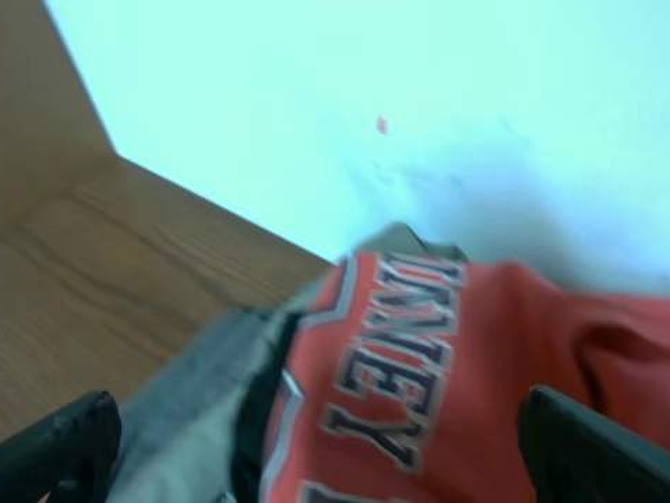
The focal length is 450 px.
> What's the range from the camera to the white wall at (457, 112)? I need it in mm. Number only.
234
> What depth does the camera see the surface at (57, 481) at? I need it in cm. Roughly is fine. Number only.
7
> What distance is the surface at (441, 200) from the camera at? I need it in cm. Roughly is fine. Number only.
28
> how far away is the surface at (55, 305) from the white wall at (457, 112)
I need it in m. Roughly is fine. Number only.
0.38
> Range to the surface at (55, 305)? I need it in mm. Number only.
404
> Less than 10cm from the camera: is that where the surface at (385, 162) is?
no
